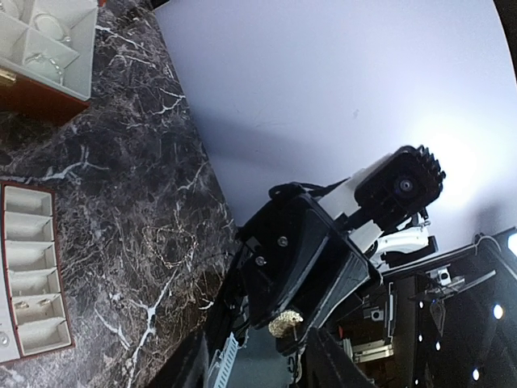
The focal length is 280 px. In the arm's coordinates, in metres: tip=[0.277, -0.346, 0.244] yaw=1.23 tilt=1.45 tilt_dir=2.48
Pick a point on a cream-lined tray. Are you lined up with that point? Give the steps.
Cream-lined tray: at (36, 327)
Where the gripper would land if lowered vertically: (258, 341)
Offset right in the picture ≈ 0.020 m (as if seen from straight overhead; perspective puts the point's pixel left of the landing spot)
Offset up in the picture ≈ 0.017 m
Picture right, in the arm's axes = (cos(yaw), sin(yaw)) = (cos(1.23), sin(1.23)) = (0.334, 0.942)
Picture up, in the arm's axes = (-sin(yaw), cos(yaw)) = (-0.942, 0.334)
Move = offset right × picture right + offset up × picture up = 0.020 × (0.334, 0.942) + 0.017 × (-0.942, 0.334) = (-0.009, 0.025) m
Target = tip + move = (0.277, -0.346) + (-0.009, 0.025) = (0.268, -0.321) m
Length of the move = √((-0.009)² + 0.025²) = 0.027 m
Lined up (within 0.02 m)? 0.027 ≥ 0.02, so no
